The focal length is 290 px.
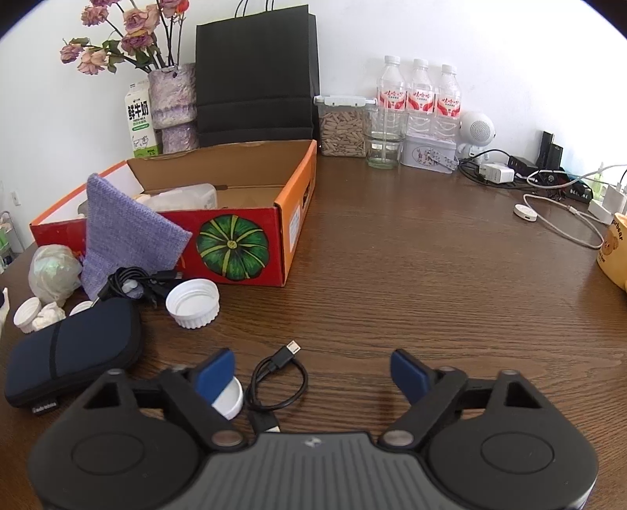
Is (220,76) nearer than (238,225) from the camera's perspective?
No

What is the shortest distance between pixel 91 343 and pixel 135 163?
1.228 ft

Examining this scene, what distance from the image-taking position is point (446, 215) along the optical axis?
34.0 centimetres

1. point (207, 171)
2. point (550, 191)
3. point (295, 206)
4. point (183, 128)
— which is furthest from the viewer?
point (183, 128)

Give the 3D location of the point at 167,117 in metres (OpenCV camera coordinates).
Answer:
(-0.327, -0.367, 0.510)

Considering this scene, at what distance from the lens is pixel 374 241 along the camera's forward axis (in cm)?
28.9

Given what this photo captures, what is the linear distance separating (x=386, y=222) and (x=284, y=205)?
0.162 metres

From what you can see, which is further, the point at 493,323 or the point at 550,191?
the point at 550,191

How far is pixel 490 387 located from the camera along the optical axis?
7.9 cm

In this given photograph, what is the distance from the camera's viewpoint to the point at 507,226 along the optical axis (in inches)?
12.77

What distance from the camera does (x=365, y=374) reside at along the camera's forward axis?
17.1 centimetres

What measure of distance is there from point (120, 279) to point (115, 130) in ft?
2.575

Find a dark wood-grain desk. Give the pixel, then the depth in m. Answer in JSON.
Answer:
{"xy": [412, 275], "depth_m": 0.245}

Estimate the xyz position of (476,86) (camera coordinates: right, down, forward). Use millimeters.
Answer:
(363, -439, 467)

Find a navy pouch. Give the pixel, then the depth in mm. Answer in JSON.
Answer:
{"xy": [71, 353], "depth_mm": 140}

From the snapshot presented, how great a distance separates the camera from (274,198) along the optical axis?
1.230 feet

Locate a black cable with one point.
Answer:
(278, 387)

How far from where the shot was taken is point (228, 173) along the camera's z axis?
401mm

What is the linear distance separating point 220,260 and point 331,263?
9.8cm

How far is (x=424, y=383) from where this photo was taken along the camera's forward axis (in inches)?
3.87
